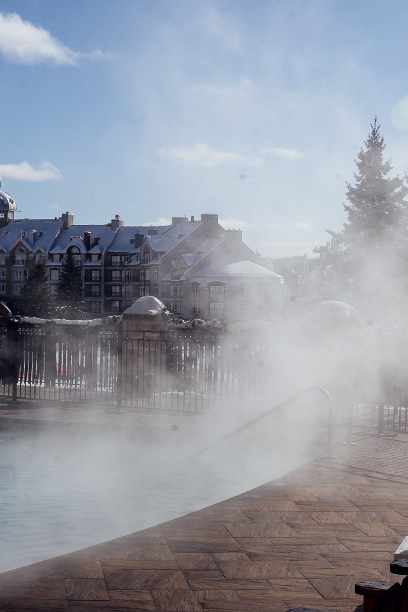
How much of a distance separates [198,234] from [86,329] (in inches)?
2445

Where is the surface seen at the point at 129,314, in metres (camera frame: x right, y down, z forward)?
(-1.23, 0.14, 13.33)

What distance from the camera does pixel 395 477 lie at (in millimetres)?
7209

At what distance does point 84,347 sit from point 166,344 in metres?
1.34

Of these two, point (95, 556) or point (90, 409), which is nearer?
point (95, 556)

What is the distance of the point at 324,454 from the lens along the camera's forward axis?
866 centimetres

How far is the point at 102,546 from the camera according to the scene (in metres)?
4.86

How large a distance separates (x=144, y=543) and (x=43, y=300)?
214 feet

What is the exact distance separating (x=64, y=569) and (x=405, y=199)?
28.8 m

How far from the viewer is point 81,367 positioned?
13.3 metres

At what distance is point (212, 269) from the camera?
69.0 metres

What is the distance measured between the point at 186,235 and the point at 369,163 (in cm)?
4447

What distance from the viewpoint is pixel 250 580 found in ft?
13.9

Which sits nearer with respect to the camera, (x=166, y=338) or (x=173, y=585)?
(x=173, y=585)

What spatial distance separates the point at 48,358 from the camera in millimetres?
13175

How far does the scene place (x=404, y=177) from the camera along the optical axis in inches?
1208

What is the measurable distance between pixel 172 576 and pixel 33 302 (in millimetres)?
66069

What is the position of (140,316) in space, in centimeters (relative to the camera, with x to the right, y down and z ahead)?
(-106, 18, 1325)

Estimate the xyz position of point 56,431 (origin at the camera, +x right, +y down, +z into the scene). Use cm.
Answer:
(-190, 161, 1030)

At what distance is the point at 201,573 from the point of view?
435 cm
